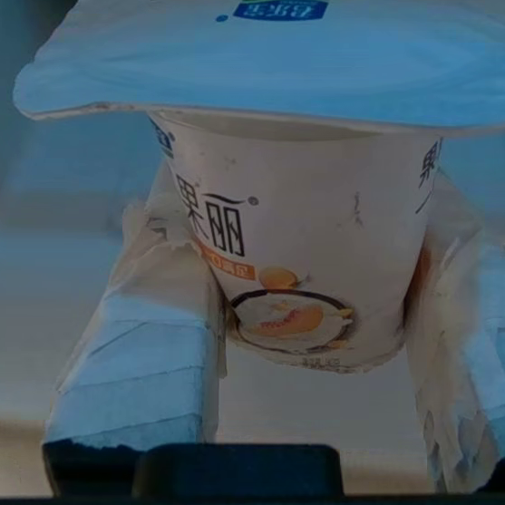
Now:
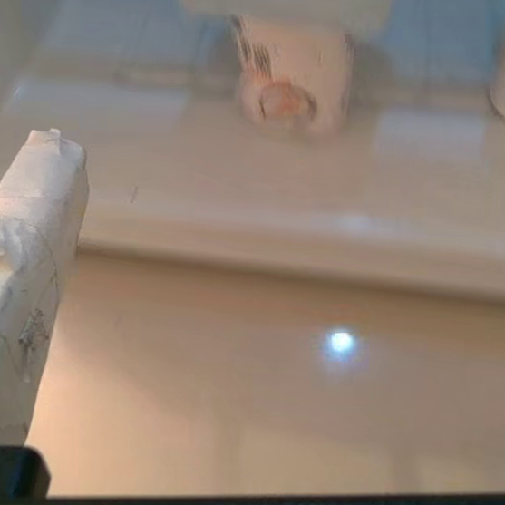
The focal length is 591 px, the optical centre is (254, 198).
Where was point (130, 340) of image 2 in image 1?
out of view
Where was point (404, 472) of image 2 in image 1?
out of view
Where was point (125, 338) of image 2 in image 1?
out of view
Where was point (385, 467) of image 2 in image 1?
out of view
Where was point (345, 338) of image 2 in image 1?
out of view
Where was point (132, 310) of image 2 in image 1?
out of view
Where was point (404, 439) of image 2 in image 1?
out of view
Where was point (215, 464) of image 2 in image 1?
out of view
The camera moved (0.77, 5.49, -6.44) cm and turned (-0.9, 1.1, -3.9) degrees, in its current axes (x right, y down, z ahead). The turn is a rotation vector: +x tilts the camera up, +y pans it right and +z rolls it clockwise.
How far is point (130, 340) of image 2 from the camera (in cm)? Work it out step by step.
Same point in image 1: out of view, so can't triangulate
Depth by eye ≈ 24.5 cm
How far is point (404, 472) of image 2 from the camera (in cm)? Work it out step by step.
Same point in image 1: out of view, so can't triangulate
Depth by eye ≈ 21.2 cm
